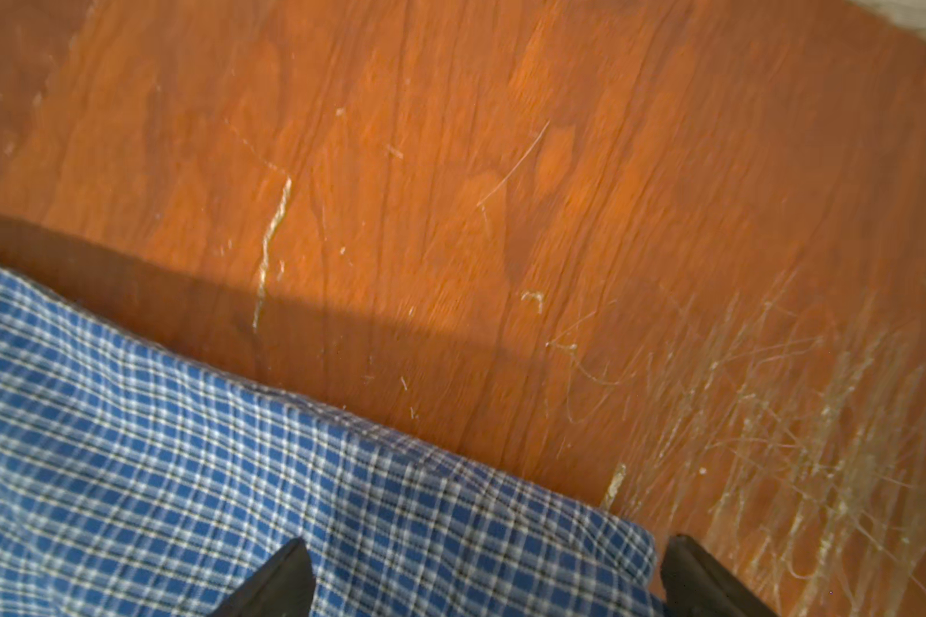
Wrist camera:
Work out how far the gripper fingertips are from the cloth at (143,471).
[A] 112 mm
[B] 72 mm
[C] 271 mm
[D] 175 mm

A

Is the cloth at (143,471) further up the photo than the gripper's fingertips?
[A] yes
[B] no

A

